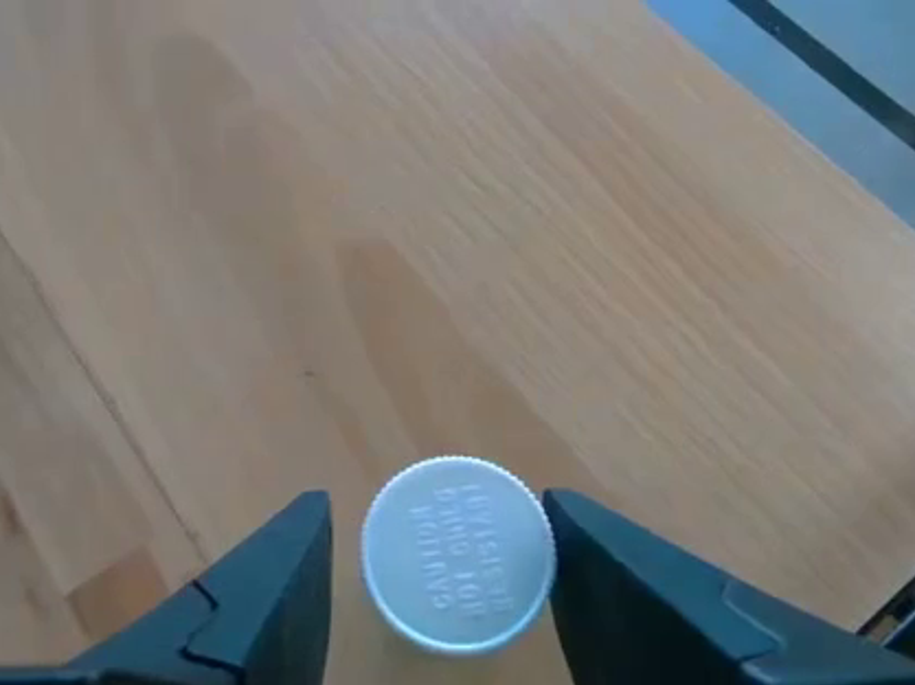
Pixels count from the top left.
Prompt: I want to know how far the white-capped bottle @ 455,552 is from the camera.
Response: From the viewpoint of this photo, the white-capped bottle @ 455,552 is 0.097 metres away.

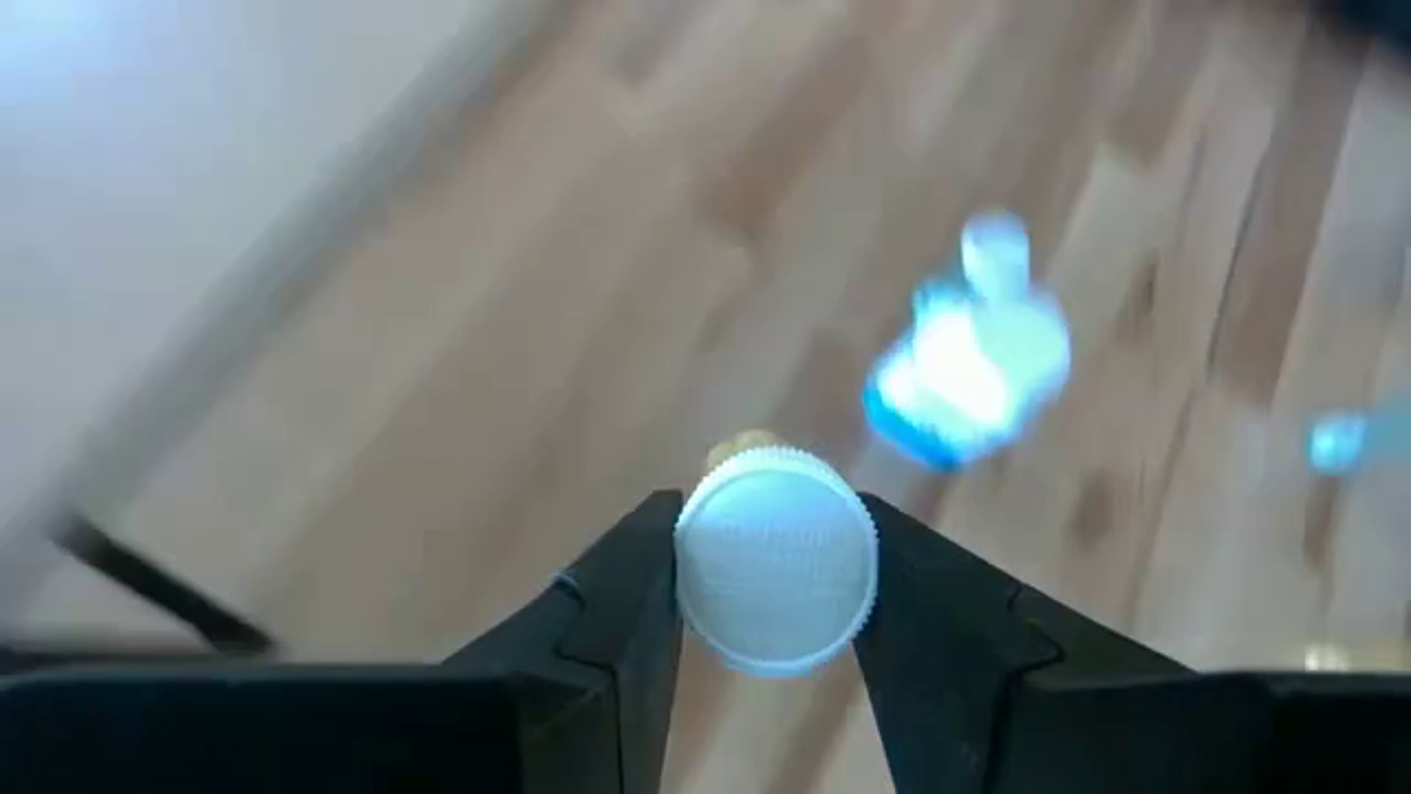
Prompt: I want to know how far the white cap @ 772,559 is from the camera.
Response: From the viewpoint of this photo, the white cap @ 772,559 is 0.088 metres away.

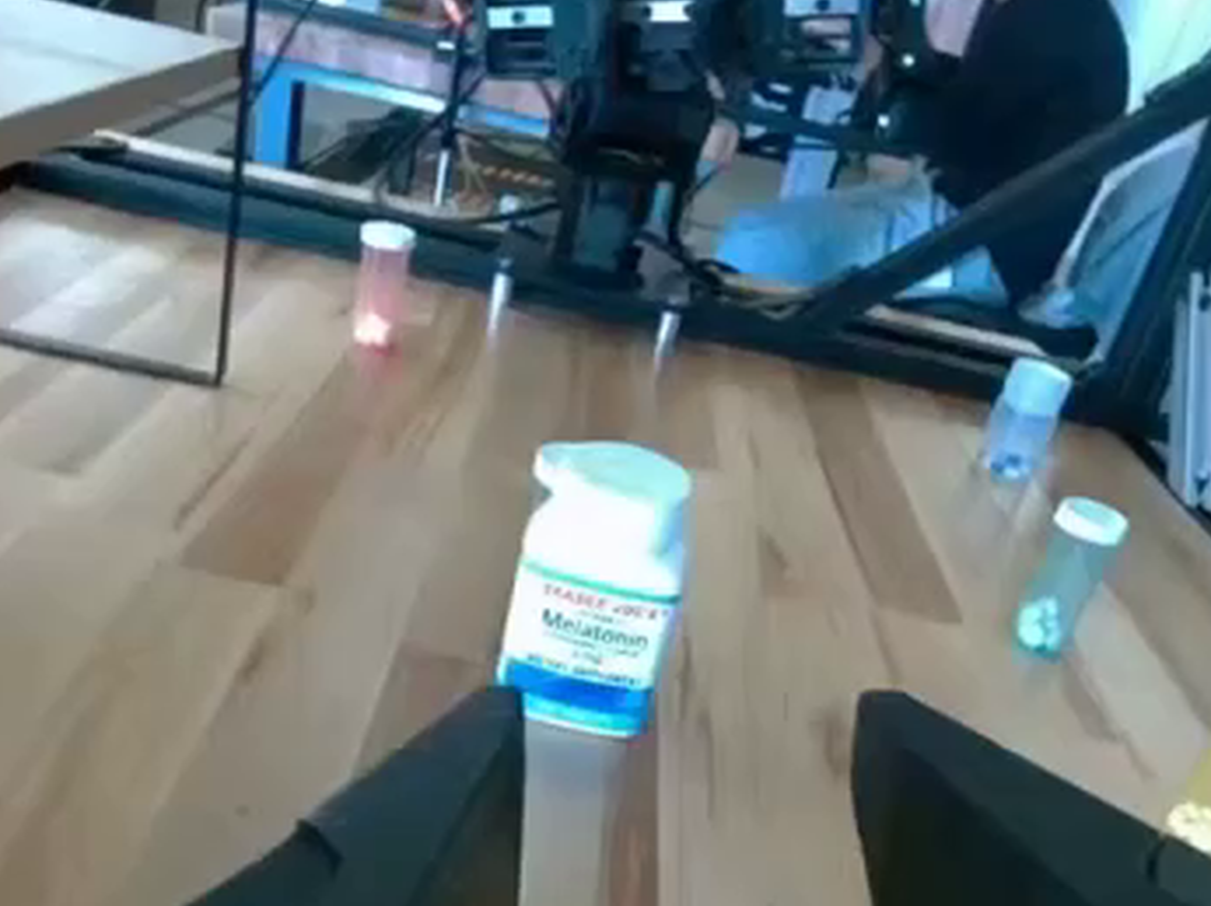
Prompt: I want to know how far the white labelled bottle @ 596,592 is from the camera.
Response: From the viewpoint of this photo, the white labelled bottle @ 596,592 is 0.331 metres away.

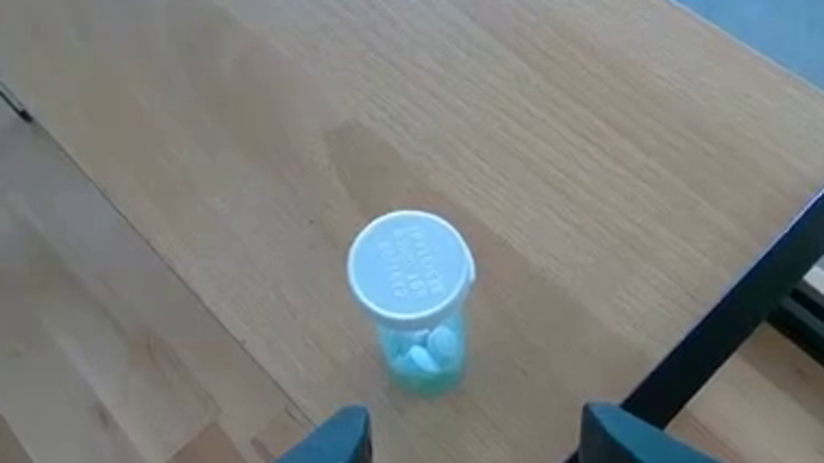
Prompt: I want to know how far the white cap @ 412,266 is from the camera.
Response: From the viewpoint of this photo, the white cap @ 412,266 is 0.153 metres away.

